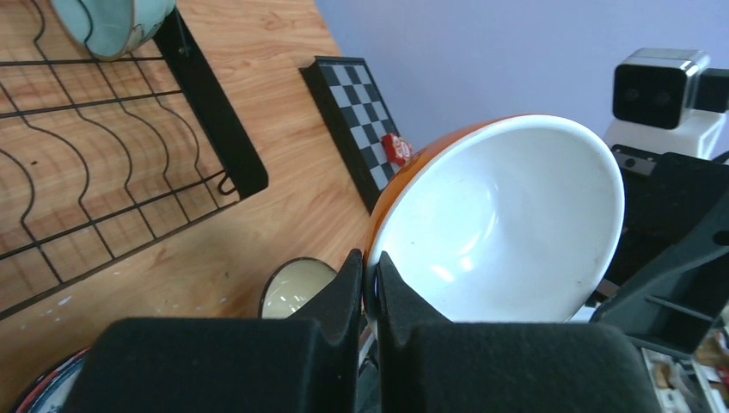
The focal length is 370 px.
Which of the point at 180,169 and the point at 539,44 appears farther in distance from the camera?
the point at 539,44

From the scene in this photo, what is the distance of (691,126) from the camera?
227 millimetres

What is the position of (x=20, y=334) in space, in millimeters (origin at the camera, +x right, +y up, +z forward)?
(-231, -82, 242)

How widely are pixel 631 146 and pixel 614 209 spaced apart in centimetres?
12.5

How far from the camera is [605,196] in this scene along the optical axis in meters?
0.154

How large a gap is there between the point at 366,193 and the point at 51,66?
40.5cm

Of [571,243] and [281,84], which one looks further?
[281,84]

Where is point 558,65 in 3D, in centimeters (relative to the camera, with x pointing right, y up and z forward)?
(31.3, 24.1, 61.5)

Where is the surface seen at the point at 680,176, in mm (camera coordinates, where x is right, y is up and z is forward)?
(180, 19, 213)

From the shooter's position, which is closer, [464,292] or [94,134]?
[464,292]

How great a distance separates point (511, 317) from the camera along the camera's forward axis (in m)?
0.175

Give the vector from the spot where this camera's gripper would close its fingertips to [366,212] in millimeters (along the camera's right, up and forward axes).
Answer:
(-7, 16, 459)

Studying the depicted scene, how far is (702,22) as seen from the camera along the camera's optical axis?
52.3 centimetres

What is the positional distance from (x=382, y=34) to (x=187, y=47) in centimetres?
45.2

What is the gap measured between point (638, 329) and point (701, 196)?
0.286 ft

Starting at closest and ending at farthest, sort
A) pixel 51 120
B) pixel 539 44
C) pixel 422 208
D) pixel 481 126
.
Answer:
1. pixel 481 126
2. pixel 422 208
3. pixel 51 120
4. pixel 539 44

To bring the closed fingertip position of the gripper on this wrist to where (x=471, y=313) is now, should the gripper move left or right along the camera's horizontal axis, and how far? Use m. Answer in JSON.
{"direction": "right", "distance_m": 0.048}

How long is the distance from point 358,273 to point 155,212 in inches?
11.57

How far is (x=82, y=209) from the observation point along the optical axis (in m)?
0.291

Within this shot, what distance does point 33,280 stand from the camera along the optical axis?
25.5cm

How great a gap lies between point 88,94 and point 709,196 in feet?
1.496

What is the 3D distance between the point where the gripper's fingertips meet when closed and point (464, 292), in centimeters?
5.6

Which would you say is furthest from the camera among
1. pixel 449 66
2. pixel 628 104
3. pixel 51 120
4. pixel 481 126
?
pixel 449 66

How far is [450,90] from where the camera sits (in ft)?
2.300

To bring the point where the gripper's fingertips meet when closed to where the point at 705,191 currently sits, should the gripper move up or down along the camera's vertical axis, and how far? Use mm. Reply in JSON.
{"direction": "up", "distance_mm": 29}

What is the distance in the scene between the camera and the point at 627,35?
1.848 feet

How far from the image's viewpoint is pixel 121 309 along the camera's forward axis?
292 millimetres
